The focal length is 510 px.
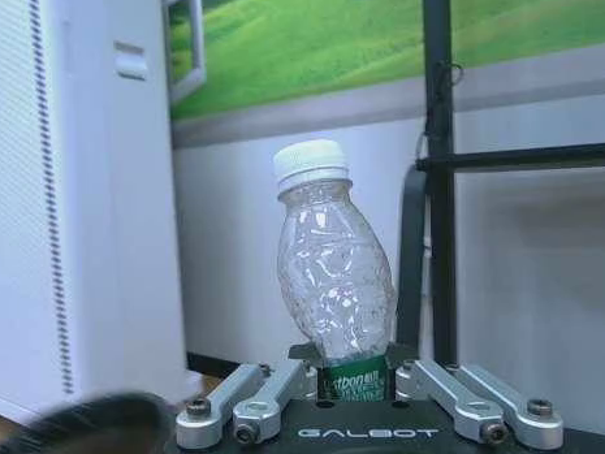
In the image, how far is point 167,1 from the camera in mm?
1492

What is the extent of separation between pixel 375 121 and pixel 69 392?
832 millimetres

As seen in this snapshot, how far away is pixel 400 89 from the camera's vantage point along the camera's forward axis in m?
1.08

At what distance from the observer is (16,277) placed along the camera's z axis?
3.528 ft

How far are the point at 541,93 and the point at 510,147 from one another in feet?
0.36

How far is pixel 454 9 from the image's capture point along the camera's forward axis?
994mm

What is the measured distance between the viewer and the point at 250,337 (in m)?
1.41

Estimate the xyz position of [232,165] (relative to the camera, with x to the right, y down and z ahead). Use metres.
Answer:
(-0.189, -0.165, 1.394)

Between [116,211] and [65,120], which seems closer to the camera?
[65,120]

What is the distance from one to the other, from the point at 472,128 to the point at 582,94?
0.656ft

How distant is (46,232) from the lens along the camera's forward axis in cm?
98.8

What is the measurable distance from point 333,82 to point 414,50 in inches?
8.11

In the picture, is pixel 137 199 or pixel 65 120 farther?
pixel 137 199

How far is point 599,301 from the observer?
2.869 ft

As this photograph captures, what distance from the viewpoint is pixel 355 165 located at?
3.673ft

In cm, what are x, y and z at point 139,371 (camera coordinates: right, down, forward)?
(-35.2, 31.4, 111.0)

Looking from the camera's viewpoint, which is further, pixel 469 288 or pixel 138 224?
pixel 138 224
